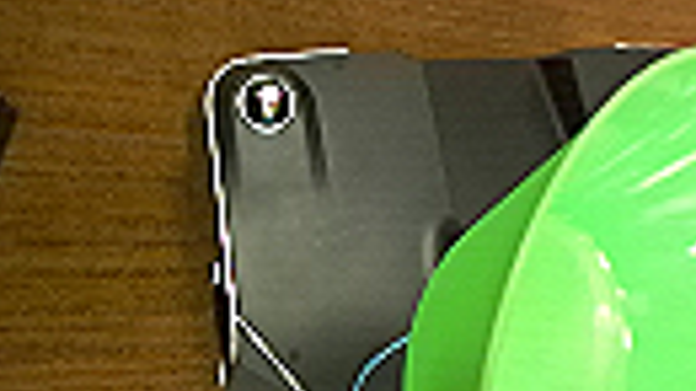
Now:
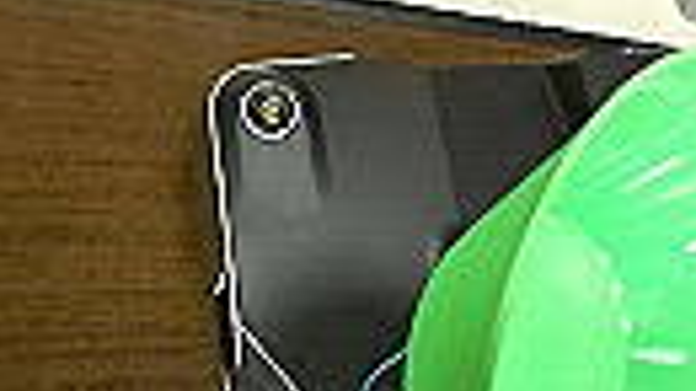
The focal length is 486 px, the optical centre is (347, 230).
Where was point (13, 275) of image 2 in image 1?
[15, 377]
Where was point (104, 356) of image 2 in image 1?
out of view
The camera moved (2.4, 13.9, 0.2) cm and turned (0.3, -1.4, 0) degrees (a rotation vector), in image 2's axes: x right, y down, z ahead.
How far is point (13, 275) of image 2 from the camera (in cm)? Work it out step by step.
Match in image 1: (15, 377)
Lens distortion: small
Corrected for the turn = (15, 377) rotated by (-0.3, 1.4, 0) degrees = (32, 377)
Parallax in y = 377 − 275 = 102 px
Pixels from centre = 377 − 230 = 147 px
Depth = (focal length × move down − pixels from centre × move ahead) ÷ parallax = (486 × 13.9 − 147 × 0.2) ÷ 102 = (6755.4 − 29.4) ÷ 102 = 6726 ÷ 102 = 65.9 cm
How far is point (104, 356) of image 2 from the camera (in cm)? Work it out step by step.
Match in image 1: out of view, so can't triangulate
Estimated depth ≈ 66.6 cm
